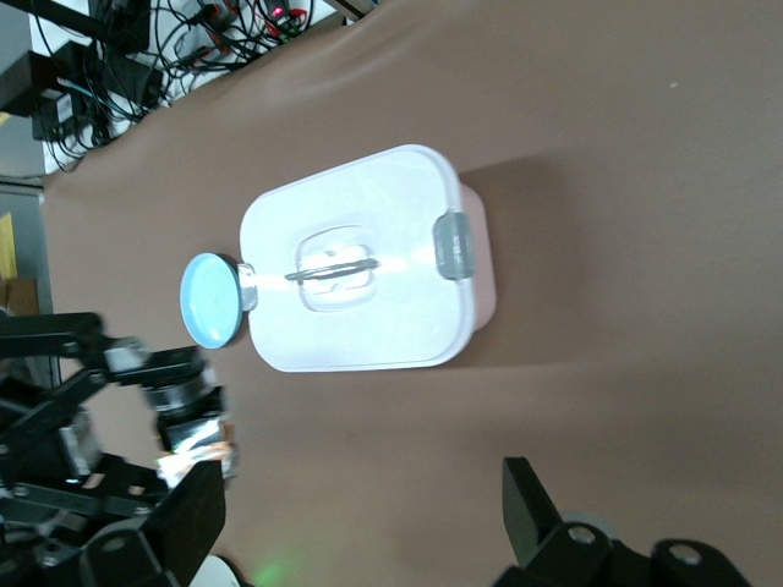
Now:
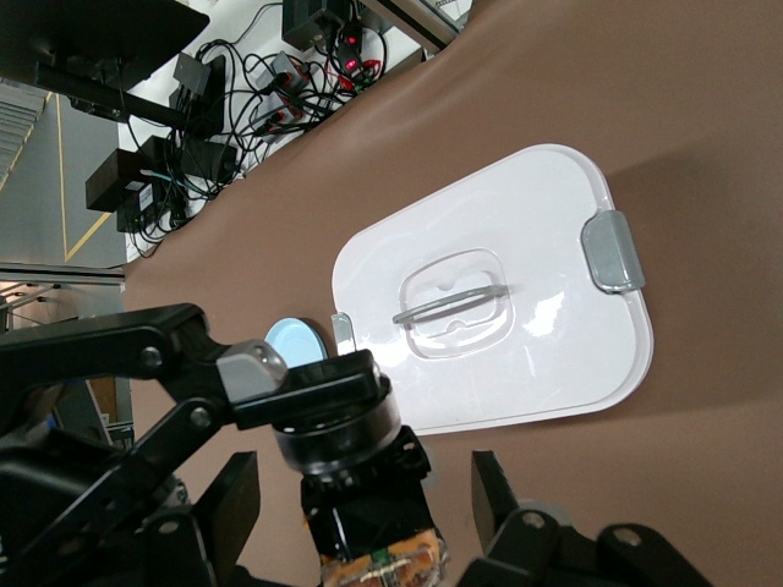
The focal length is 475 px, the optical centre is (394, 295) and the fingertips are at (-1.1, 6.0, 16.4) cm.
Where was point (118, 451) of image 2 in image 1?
[46, 390]
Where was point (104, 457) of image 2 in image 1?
[38, 393]
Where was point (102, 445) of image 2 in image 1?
[35, 386]
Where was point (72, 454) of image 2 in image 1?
[18, 390]
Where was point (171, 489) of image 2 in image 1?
[77, 413]
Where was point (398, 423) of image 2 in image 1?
[210, 385]
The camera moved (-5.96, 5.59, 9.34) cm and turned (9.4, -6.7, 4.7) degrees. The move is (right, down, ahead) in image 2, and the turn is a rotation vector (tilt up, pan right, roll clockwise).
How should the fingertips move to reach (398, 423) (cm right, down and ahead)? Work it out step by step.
Match in image 1: (210, 385)
Lens distortion: small
Without the rotation = (210, 385) rotated by (-9.4, 6.7, -4.7) degrees = (275, 477)
Disparity in x = 275 - 398 = -123 px
Pixels from centre = 275 - 394 = -119 px
Depth = (focal length · move right - pixels from centre · move ahead) / disparity = (475 · (-5.96) - (-119) · 9.34) / (-123) = (-2831 - (-1111.46)) / (-123) = -1719.54 / (-123) = 14.0 cm
Right of the camera = (x - centre x) · depth / focal length = (398 - 394) · 14.0 / 475 = 0.1 cm
Down from the camera = (y - centre y) · depth / focal length = (423 - 295) · 14.0 / 475 = 3.8 cm
Offset = (right, down, depth) - fingertips = (0.1, 3.8, 14.0) - (-1.1, 6.0, 16.4) = (1.2, -2.2, -2.4) cm
Is that point where the fingertips would close? no
